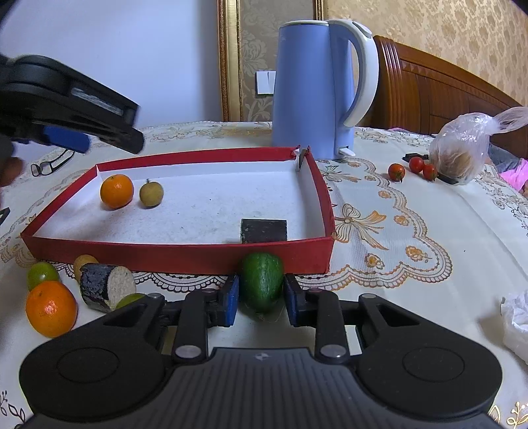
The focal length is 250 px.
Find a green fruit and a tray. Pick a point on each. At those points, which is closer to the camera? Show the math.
Green fruit: pixel (263, 270), depth ≈ 15.2 cm
Tray: pixel (191, 234), depth ≈ 22.7 cm
Depths: 15.2 < 22.7
Answer: green fruit
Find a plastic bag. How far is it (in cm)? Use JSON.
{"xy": [459, 149], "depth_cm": 27.8}
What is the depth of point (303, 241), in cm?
16.3
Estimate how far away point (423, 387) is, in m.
0.037
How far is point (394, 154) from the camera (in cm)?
42.5
